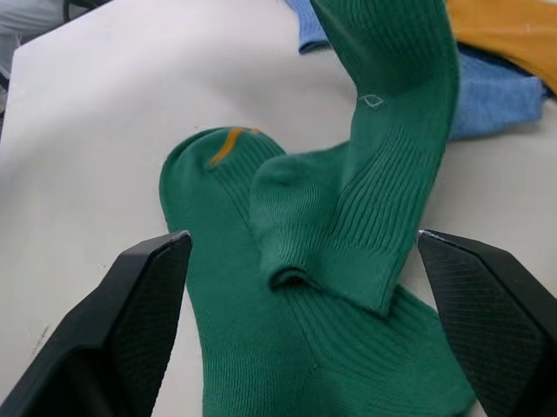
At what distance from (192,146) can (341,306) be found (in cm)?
14.1

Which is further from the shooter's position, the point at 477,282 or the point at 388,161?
the point at 388,161

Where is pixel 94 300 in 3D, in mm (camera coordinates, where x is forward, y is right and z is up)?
(63, -34, -17)

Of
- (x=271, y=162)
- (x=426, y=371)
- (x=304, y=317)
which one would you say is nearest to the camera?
(x=426, y=371)

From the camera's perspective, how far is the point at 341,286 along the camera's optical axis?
13.6cm

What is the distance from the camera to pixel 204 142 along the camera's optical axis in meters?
0.22

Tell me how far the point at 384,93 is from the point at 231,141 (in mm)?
96

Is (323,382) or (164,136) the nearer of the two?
(323,382)

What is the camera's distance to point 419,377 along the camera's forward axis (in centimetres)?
11.1

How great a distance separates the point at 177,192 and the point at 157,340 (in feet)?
0.45

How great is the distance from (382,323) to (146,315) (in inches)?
3.52

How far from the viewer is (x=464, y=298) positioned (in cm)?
7.8

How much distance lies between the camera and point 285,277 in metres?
0.14

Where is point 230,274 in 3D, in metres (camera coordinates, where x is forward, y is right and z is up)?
(0.155, -0.021, -0.031)

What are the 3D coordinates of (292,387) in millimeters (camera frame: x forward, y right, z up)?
(122, 6, -65)

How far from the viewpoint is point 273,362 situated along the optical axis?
127 mm

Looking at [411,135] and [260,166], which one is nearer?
[411,135]

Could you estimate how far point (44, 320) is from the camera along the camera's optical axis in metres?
0.18

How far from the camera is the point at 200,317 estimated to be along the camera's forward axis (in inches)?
5.84

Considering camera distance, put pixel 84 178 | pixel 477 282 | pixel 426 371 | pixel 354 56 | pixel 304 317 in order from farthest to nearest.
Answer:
pixel 84 178 → pixel 354 56 → pixel 304 317 → pixel 426 371 → pixel 477 282

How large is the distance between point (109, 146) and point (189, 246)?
20.2 centimetres

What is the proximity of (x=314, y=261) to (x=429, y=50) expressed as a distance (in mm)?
93

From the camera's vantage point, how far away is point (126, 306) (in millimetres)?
62
